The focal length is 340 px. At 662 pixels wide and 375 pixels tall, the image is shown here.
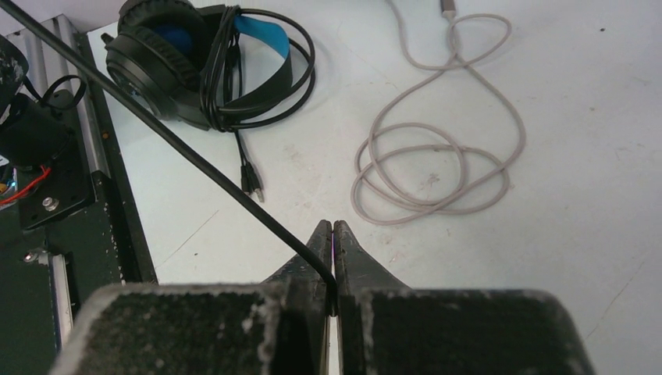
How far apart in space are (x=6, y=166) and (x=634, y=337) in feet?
2.083

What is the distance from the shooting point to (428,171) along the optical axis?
1.075 ft

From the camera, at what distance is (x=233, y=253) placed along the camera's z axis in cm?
30.6

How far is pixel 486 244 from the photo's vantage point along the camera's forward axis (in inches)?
11.26

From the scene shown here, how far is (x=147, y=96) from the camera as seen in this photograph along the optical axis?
33.8 cm

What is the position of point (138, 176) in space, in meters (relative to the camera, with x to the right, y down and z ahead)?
(-0.212, -0.013, 0.363)

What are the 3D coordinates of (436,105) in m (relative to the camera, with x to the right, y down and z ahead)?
(0.113, -0.090, 0.369)

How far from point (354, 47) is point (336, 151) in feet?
0.545

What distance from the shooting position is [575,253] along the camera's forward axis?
0.898ft

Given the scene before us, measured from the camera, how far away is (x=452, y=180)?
0.320 metres

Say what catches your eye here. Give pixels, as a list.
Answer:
- loose grey cable [437,164]

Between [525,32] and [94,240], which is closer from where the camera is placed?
[94,240]

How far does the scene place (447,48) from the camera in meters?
0.413

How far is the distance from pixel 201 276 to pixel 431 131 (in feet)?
0.868

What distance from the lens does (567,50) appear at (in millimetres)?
390

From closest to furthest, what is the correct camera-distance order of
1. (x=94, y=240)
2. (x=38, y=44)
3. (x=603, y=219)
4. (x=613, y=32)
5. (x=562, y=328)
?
(x=562, y=328) → (x=603, y=219) → (x=94, y=240) → (x=613, y=32) → (x=38, y=44)

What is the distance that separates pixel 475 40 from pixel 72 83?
52.9 cm

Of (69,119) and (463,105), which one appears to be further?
(69,119)
